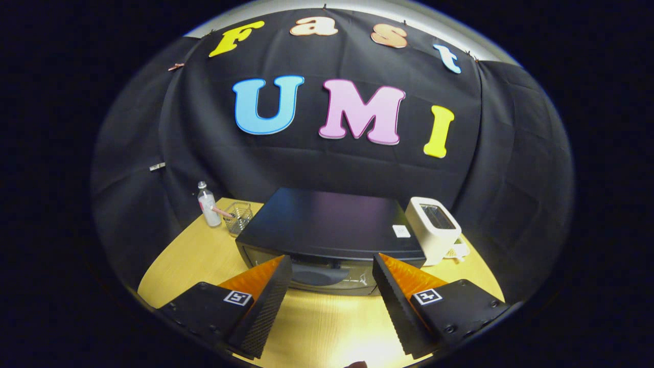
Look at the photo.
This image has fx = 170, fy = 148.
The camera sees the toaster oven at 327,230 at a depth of 0.272 meters.
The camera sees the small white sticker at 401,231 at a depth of 0.277 meters.
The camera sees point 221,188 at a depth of 0.758 meters.
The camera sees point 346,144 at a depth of 0.685 meters.
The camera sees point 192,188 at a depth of 0.727 meters.
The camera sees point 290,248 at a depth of 0.226 meters.
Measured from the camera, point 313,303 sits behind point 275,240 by 0.041 meters.
